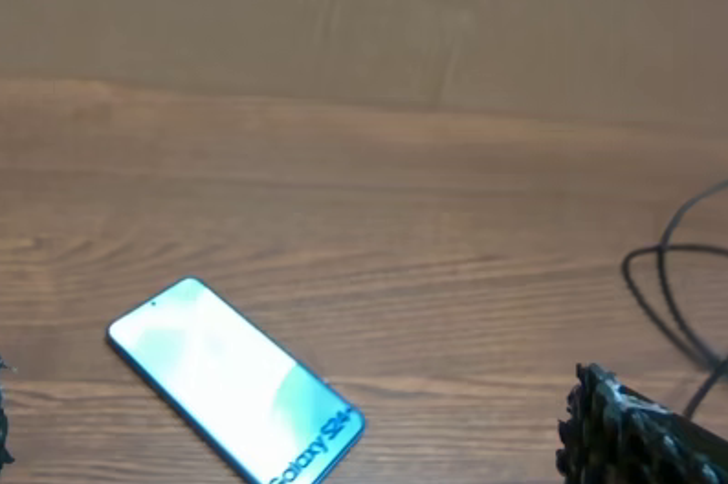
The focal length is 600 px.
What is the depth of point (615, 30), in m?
0.683
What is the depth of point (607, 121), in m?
0.754
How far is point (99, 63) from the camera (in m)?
0.635
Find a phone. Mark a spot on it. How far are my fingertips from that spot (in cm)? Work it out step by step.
Where the fingertips would meet: pixel (287, 402), depth ≈ 9.5 cm
Phone: pixel (261, 407), depth ≈ 34.6 cm
Forward = object depth − fingertip depth = 34.6 − 9.5 = 25.1 cm
Right of the fingertips ≈ -1.8 cm
Down from the fingertips ≈ 9.2 cm
Total distance = √(forward² + right² + down²) = √(25.1² + (-1.8)² + 9.2²) = 26.8 cm
